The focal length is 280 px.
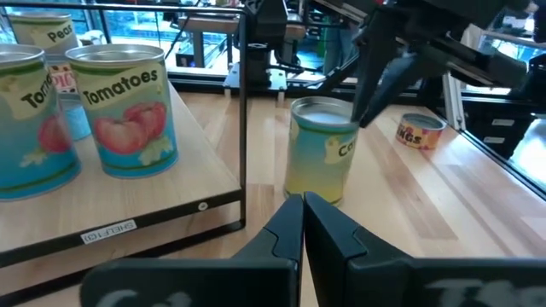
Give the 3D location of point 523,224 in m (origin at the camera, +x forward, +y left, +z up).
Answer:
(0.284, -0.257, -0.071)

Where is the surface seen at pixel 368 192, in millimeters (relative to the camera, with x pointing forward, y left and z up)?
(315, -106, -41)

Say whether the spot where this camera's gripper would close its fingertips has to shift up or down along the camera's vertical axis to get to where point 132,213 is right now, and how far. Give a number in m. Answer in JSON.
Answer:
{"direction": "down", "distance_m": 0.023}

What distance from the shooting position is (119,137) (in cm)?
21.5

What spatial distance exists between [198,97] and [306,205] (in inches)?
19.31

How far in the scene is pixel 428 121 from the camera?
0.418 m

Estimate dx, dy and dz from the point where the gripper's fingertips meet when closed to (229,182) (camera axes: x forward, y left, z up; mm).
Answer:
(133, 51, -4)

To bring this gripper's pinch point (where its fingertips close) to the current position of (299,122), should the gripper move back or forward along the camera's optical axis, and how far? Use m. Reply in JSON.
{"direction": "forward", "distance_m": 0.139}

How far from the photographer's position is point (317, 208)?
8.8 cm

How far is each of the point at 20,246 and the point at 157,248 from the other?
0.087 meters

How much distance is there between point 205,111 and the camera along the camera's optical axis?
0.482 metres

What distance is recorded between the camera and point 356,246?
0.208 ft

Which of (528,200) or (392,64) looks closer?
(392,64)

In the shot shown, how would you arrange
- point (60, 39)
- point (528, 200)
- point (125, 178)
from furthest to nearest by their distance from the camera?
point (60, 39) > point (528, 200) > point (125, 178)

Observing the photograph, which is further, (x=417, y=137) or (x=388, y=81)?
(x=417, y=137)

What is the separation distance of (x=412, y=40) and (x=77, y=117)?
1.050 feet

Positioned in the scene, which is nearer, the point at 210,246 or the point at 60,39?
the point at 210,246

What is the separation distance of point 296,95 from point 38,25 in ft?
1.338

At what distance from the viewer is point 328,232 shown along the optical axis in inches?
2.83

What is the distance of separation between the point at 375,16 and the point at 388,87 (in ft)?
0.196

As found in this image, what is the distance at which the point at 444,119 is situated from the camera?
0.512m

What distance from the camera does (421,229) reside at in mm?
270

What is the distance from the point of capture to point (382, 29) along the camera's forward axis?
0.221 meters

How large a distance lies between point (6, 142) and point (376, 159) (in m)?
0.373

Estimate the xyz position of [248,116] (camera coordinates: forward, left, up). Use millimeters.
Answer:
(475, 46, 69)

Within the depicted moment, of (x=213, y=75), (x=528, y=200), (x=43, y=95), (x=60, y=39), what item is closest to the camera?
(x=43, y=95)

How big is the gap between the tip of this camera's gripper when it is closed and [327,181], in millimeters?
166
